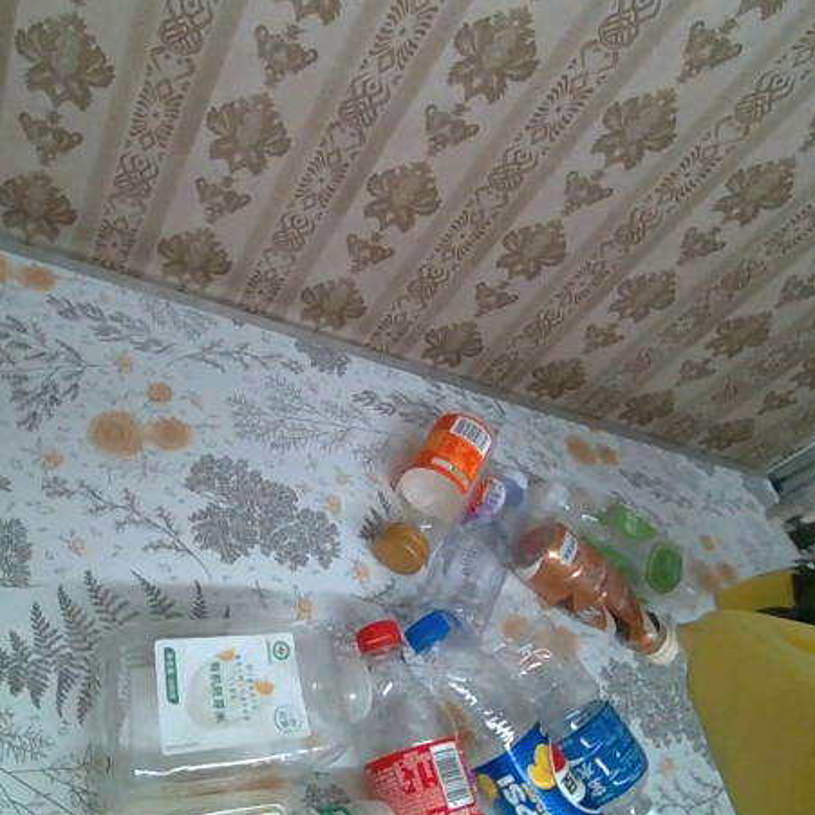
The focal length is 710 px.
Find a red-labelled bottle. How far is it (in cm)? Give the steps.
Position in the image: (412, 750)
Edges: (360, 742), (448, 714)
Size in pixels = √((448 - 360)² + (742 - 714)²) = 92 px
Real size ≈ 5.8 cm
Depth = focal length · real size / size in pixels = 710 · 5.8 / 92 = 44.8 cm
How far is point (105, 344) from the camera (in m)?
0.571
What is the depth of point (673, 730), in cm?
58.8
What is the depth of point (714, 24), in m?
0.501
